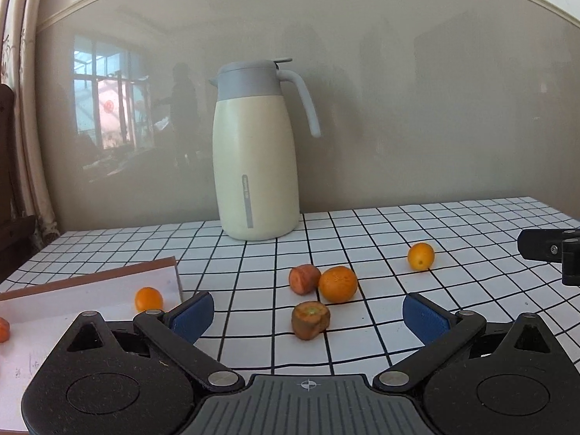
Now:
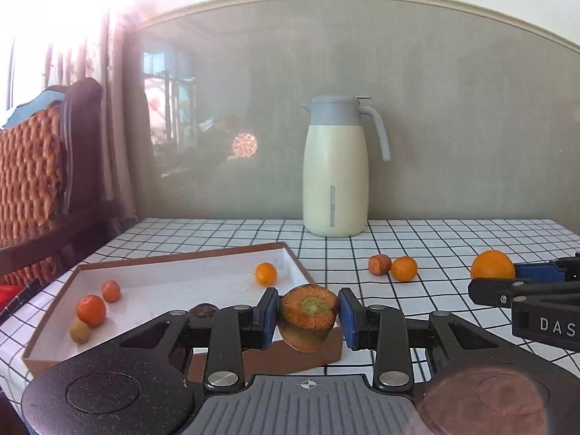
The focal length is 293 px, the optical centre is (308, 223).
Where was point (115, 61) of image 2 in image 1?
[26, 62]
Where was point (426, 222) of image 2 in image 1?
[378, 210]
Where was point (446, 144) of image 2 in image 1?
[397, 113]
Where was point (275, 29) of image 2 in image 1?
out of view
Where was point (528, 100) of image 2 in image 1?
[496, 60]
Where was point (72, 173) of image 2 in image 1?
out of view
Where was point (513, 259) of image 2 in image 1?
[491, 253]
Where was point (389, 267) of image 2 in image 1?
[316, 281]
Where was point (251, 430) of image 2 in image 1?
on the gripper
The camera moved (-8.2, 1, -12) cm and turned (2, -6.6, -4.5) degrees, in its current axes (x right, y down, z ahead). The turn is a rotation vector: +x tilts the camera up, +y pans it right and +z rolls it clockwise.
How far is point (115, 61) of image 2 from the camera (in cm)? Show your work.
Same point in image 1: (26, 62)
Lens distortion: too large to triangulate
Estimated depth ≈ 55.6 cm
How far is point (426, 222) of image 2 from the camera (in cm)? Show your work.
Same point in image 1: (378, 210)
Lens distortion: too large to triangulate
Estimated depth ≈ 64.5 cm
